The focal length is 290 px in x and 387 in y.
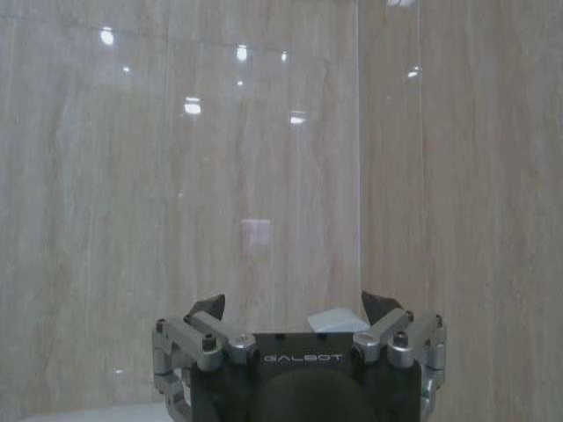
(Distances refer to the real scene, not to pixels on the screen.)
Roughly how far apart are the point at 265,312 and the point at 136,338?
0.287 metres

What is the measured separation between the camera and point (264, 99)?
748mm

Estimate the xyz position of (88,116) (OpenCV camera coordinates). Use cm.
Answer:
(-46.0, -17.2, 66.4)

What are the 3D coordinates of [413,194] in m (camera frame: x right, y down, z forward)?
(0.238, -0.028, 0.533)

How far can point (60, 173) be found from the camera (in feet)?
2.107

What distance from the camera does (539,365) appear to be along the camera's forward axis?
0.305m

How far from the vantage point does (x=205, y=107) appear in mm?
718

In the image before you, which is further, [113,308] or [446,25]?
[113,308]

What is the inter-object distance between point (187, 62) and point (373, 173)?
0.504 m

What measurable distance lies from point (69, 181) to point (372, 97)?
28.54 inches

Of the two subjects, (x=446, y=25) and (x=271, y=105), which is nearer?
(x=446, y=25)

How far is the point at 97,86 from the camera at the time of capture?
2.208 feet

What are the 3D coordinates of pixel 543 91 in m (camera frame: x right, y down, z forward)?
(0.281, -0.101, 0.314)

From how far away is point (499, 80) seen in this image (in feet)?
1.209

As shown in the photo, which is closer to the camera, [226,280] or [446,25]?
[446,25]

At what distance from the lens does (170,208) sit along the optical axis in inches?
26.77

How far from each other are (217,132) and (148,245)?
10.32 inches

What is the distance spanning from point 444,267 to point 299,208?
0.369m

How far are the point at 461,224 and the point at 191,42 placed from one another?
67.2cm

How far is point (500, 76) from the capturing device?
0.367 m

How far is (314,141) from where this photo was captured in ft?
2.508
